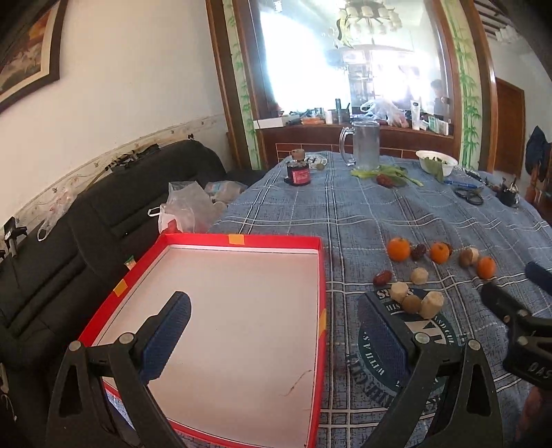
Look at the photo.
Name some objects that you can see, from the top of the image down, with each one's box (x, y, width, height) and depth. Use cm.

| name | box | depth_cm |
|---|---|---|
| white plastic bag | [360, 98, 49, 30] | 90.8 |
| clear glass mug | [339, 120, 41, 51] | 48.9 |
| white bowl | [416, 150, 42, 27] | 45.7 |
| green leafy vegetable | [424, 157, 20, 26] | 47.2 |
| green leafy vegetable | [351, 165, 72, 22] | 51.0 |
| white plastic bag | [205, 181, 42, 23] | 105.6 |
| white plastic bag | [158, 182, 68, 52] | 75.5 |
| red and white tray | [80, 234, 246, 214] | 16.6 |
| orange fruit | [386, 237, 25, 25] | 25.4 |
| orange fruit | [430, 242, 20, 22] | 23.1 |
| beige cylindrical food piece | [411, 267, 17, 18] | 21.9 |
| beige cylindrical food piece | [390, 282, 19, 22] | 20.9 |
| beige cylindrical food piece | [418, 291, 26, 29] | 17.2 |
| beige cylindrical food piece | [401, 295, 21, 19] | 18.7 |

